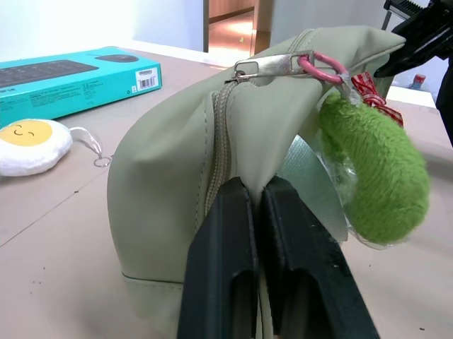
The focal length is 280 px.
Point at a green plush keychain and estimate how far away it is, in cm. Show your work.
Position in the image: (364, 143)
Edge pixels: (353, 105), (404, 237)
Size in the image = sqrt((404 - 353)^2 + (237 - 105)^2) = 142 px
Physical size: about 4.9 cm
Depth = focal length * physical size / size in the image = 280 * 4.9 / 142 = 9.7 cm
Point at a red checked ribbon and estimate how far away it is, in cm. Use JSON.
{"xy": [364, 84], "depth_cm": 12.8}
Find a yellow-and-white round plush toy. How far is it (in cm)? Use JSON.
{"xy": [33, 144], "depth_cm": 27.5}
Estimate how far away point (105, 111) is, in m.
0.421
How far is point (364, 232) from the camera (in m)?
0.099
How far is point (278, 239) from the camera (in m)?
0.064
